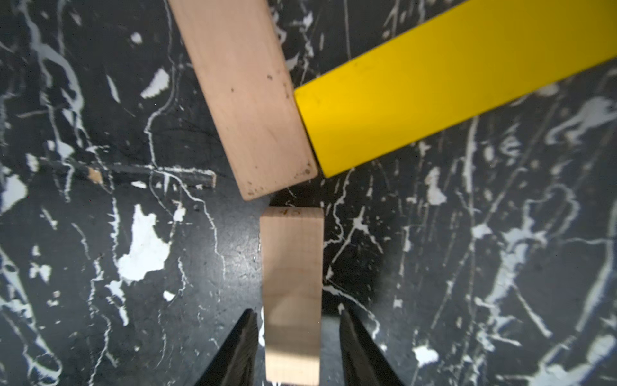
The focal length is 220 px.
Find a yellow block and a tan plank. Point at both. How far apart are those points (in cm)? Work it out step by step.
Yellow block: pixel (496, 49), depth ~ 6.2 cm
Tan plank: pixel (290, 227), depth ~ 8.1 cm
Gap across the image ~ 7.8 cm
Depth gap = 8.1 - 6.2 = 1.9 cm
Straight-line distance = sqrt(gap across the image**2 + depth gap**2) = sqrt(7.8**2 + 1.9**2) = 8.0 cm
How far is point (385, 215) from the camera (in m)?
0.091
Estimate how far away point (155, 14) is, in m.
0.086
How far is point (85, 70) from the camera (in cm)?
9.4
